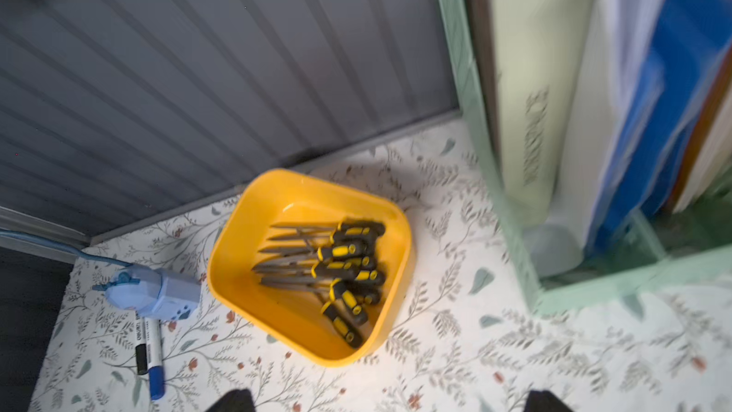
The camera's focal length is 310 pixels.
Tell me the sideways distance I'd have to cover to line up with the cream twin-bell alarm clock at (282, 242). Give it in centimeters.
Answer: not in this picture
